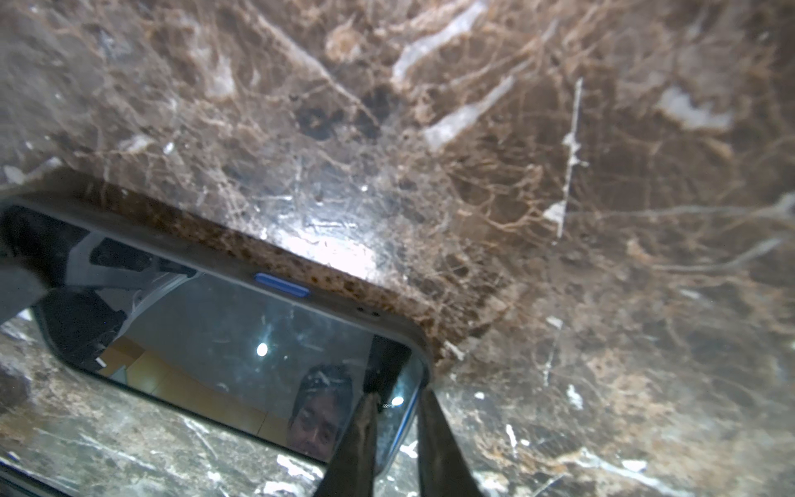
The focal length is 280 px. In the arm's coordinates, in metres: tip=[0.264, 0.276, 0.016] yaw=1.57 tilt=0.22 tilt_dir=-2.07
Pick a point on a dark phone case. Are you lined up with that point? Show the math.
Dark phone case: at (398, 323)
Where the gripper would land: (396, 398)
Gap right in the image ≈ 0.001 m
Gap up in the image ≈ 0.028 m
Image right, in the arm's axes = (cos(yaw), sin(yaw)) = (cos(1.57), sin(1.57)) = (0.001, 1.000)
Image up, in the arm's axes = (-sin(yaw), cos(yaw)) = (-1.000, 0.001)
Move = gap right * image right + gap up * image up = 0.001 * (0.001, 1.000) + 0.028 * (-1.000, 0.001) = (-0.028, 0.001) m
Target = tip + move = (0.264, 0.276) + (-0.028, 0.001) = (0.236, 0.277) m
Distance to move = sqrt((-0.028)^2 + 0.001^2) = 0.028 m
Lined up (within 0.02 m)? 0.028 >= 0.02, so no
